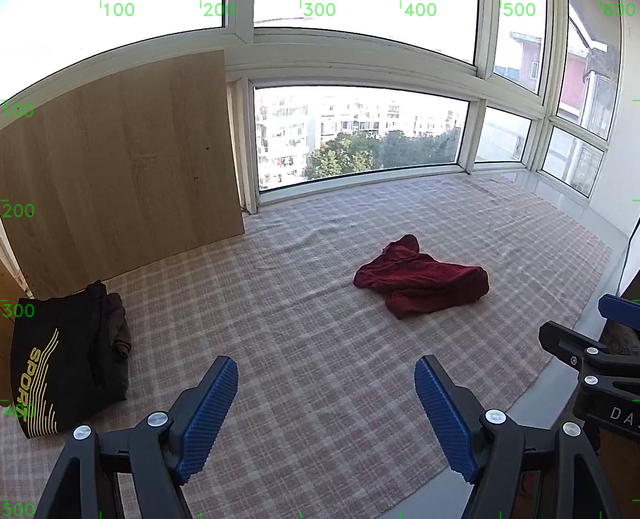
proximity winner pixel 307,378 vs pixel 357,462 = pixel 357,462
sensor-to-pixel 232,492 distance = 23 centimeters
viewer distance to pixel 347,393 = 34 centimeters
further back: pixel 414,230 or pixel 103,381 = pixel 414,230
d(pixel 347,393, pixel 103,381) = 33 centimeters
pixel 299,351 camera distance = 40 centimeters
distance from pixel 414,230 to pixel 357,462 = 53 centimeters
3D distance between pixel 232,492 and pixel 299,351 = 22 centimeters
